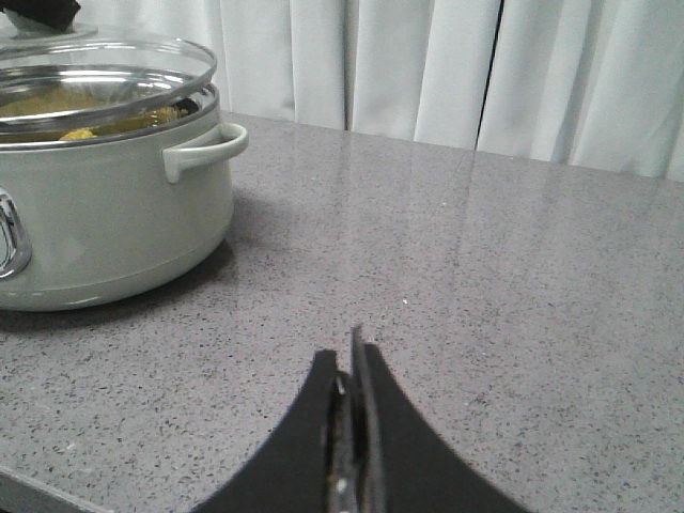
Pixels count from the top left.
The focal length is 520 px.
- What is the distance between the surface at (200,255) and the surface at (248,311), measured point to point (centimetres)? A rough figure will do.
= 6
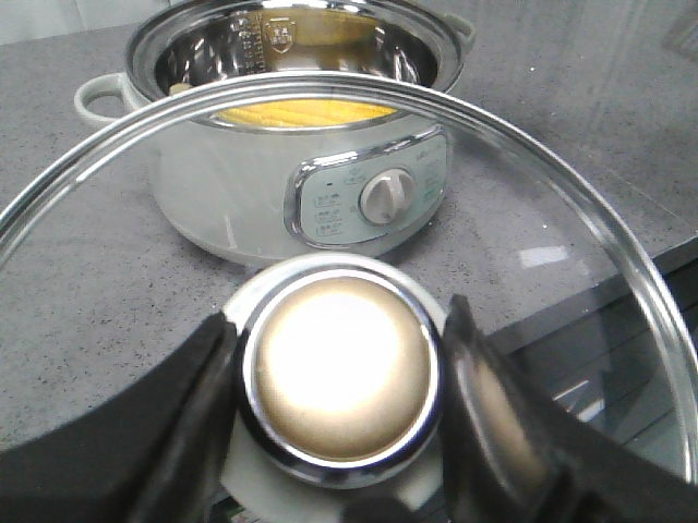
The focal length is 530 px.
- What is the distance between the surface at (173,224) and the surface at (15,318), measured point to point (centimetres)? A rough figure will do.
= 12
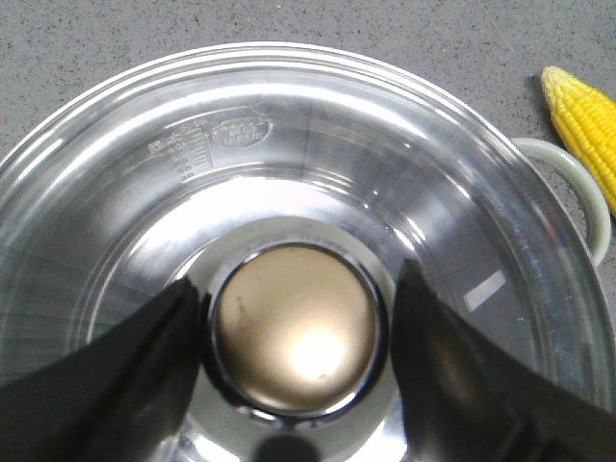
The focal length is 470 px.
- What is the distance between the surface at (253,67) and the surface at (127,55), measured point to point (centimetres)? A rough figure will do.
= 20
